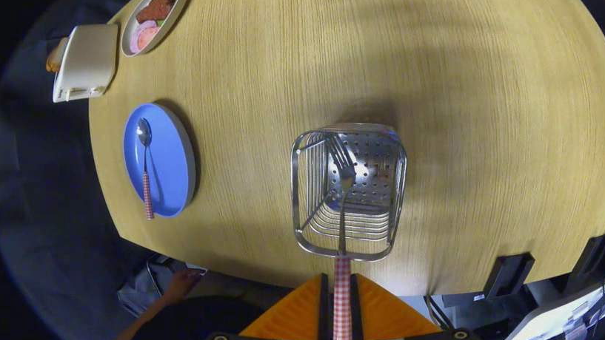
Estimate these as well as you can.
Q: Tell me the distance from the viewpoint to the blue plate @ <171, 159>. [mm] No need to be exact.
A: 359 mm
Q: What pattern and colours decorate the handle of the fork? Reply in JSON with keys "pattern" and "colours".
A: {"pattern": "checked", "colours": ["red", "white"]}
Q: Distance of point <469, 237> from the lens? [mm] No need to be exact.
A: 223 mm
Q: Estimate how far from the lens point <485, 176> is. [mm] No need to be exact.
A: 202 mm
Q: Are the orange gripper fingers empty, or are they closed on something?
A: The orange fingers are closed on something.
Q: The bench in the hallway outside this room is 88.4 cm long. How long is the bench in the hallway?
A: 88.4 cm long
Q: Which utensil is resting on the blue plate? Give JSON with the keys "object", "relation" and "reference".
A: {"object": "spoon", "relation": "on", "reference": "blue plate"}
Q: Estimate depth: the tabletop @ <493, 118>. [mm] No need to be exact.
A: 184 mm
